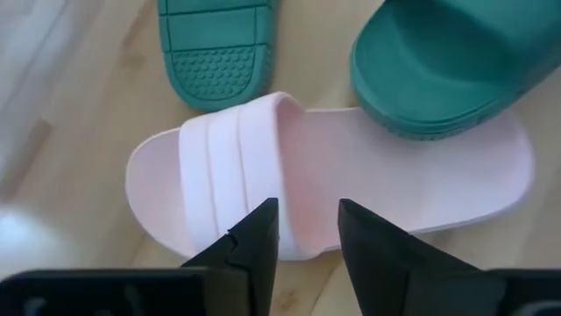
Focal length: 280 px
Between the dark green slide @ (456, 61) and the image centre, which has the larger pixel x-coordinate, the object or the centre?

The object

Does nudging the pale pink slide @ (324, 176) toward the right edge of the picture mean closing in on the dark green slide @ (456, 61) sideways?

Yes

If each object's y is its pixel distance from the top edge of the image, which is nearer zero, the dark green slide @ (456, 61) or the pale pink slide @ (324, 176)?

The dark green slide

